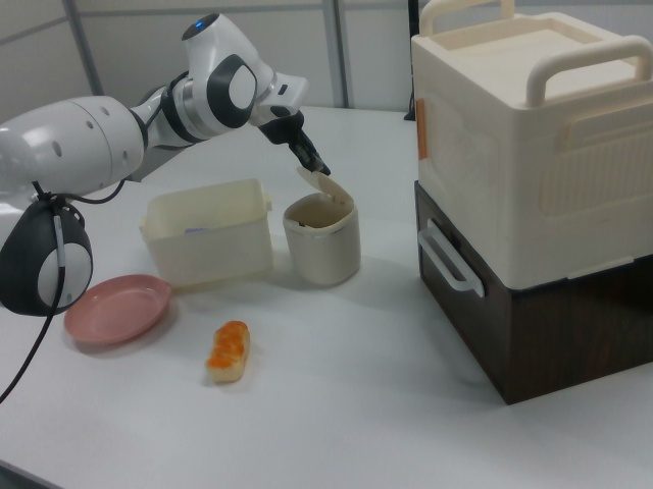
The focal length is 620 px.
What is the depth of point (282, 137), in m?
1.048
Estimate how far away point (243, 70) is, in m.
0.918
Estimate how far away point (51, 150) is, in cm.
64.9
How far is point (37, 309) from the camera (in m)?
0.615
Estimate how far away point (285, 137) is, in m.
1.049
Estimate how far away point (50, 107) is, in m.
0.686
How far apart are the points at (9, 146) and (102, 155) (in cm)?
9.7
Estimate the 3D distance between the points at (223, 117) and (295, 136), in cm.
18.4
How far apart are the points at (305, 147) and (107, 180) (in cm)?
42.1
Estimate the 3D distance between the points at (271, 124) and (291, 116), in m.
0.036
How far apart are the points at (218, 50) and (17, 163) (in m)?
0.379
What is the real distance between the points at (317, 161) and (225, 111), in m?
0.238
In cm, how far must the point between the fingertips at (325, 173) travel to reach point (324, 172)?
1.6
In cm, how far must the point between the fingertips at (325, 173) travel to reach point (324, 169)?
2.3
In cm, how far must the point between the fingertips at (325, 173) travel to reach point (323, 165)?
2.4
